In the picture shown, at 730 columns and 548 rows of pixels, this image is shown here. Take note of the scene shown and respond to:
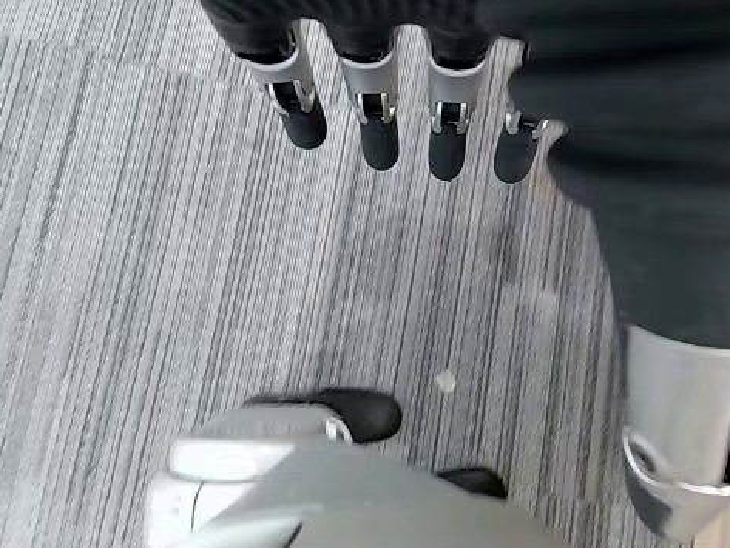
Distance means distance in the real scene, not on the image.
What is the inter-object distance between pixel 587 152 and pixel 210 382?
1.938 feet

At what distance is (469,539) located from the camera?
167mm

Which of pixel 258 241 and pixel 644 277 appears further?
pixel 258 241

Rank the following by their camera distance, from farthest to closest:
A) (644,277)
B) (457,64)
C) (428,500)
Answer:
(428,500), (457,64), (644,277)

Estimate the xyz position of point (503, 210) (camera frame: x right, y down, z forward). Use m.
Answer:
(0.184, -0.084, 0.628)

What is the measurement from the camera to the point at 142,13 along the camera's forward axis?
2.225 ft

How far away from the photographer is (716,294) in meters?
0.06

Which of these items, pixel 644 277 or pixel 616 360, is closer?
pixel 644 277

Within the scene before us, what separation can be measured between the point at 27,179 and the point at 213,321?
0.29 meters

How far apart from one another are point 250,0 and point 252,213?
559 millimetres

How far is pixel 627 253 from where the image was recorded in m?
0.06

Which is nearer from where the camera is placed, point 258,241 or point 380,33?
point 380,33

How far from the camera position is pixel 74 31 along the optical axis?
67.3cm

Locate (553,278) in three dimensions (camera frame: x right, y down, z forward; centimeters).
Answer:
(24.6, 0.6, 61.3)

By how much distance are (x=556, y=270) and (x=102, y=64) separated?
0.64m

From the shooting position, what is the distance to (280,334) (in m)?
0.60

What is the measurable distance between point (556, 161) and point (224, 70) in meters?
0.68

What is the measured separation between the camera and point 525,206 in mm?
629

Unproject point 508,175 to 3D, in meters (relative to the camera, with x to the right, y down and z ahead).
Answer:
(0.054, -0.037, 0.179)

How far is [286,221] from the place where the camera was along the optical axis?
62.8 centimetres

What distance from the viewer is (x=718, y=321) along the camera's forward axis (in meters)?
0.06

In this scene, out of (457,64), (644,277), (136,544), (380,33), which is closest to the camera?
(644,277)

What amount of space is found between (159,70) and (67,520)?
0.55 m
